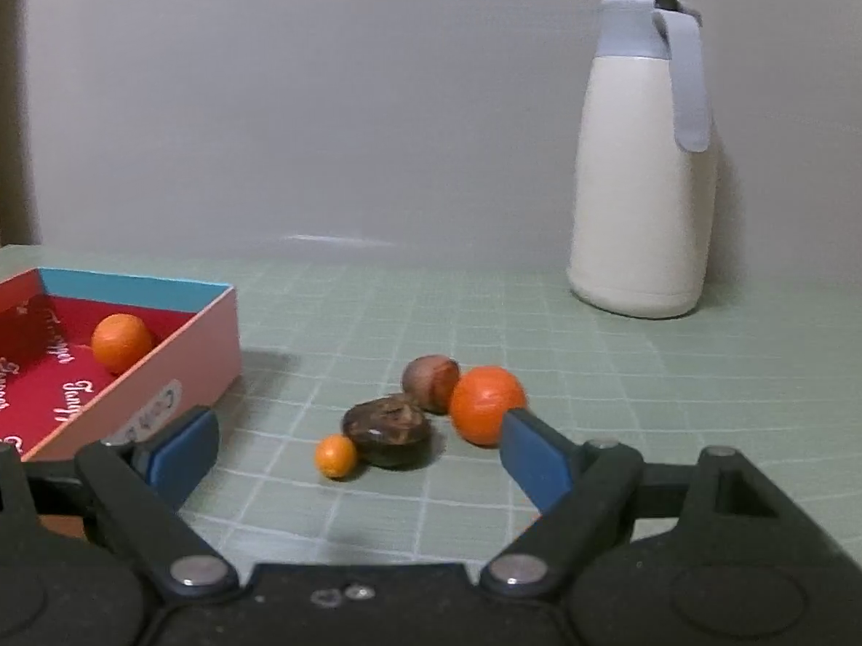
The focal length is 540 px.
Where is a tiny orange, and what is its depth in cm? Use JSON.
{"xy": [336, 455], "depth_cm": 23.1}
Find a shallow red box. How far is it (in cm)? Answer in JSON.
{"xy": [200, 361], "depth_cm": 27.1}
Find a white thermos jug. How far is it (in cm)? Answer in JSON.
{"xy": [643, 185], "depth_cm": 36.8}
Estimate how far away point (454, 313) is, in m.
0.42
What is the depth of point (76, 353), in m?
0.34
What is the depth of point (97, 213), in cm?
66.1
